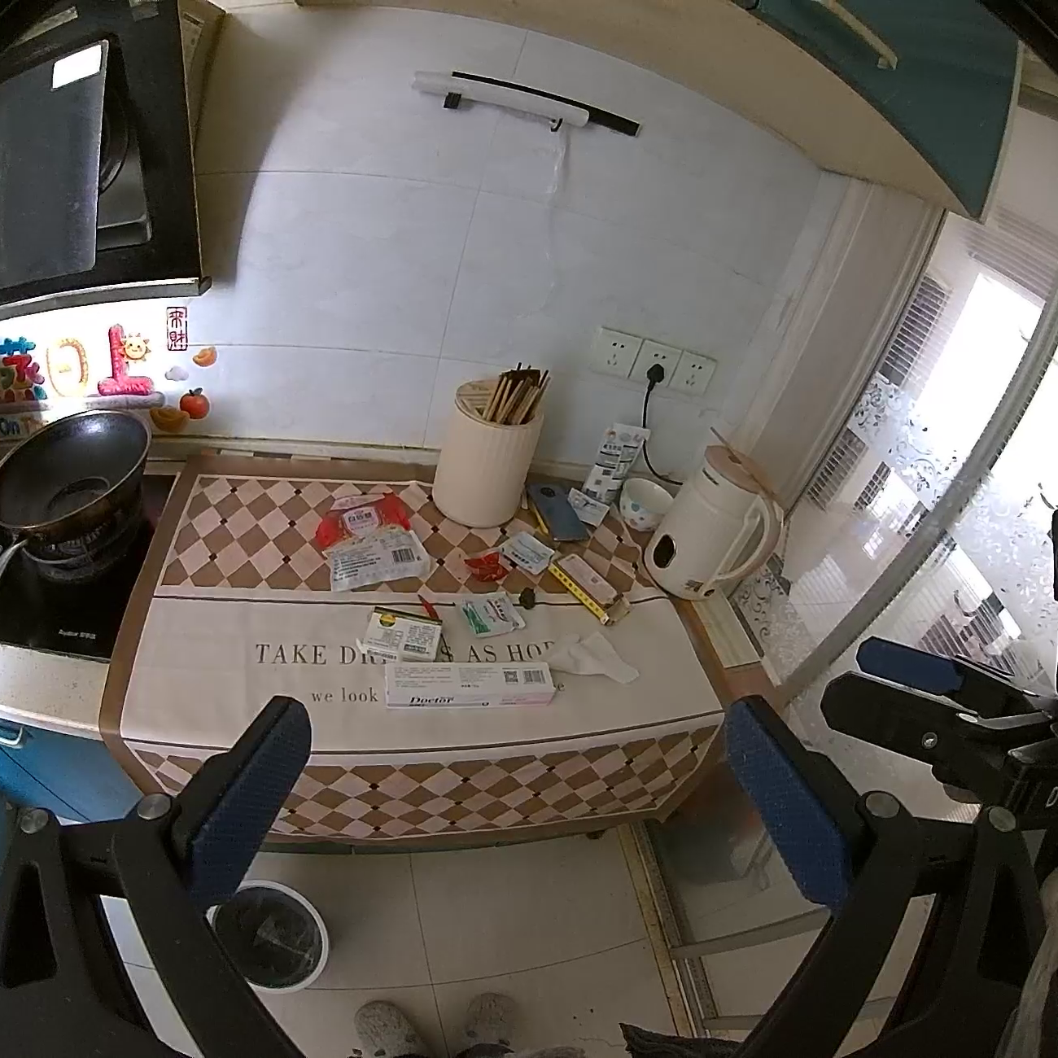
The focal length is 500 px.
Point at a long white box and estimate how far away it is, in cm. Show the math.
Position in the image: (469, 686)
Endpoints: (385, 685), (554, 685)
Size in pixels = 554 - 385 = 169 px
Actual size ~ 21.2 cm
Distance = focal length * actual size / size in pixels = 500 * 21.2 / 169 = 62.7 cm
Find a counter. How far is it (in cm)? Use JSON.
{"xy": [204, 699], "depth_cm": 49.3}
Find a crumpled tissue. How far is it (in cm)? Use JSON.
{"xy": [595, 657], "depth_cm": 69.8}
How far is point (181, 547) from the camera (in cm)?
63.8
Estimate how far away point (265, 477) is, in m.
0.803
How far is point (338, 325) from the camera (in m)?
0.710
